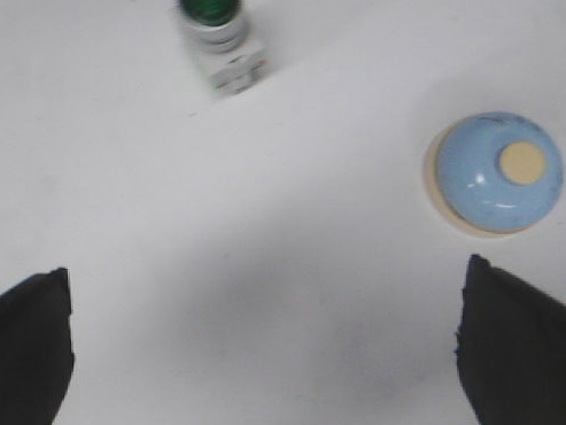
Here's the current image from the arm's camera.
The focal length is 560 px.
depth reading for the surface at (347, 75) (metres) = 0.30
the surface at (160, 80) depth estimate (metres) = 0.29
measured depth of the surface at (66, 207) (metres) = 0.28
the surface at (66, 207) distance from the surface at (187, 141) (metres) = 0.07
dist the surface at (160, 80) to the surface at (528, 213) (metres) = 0.19
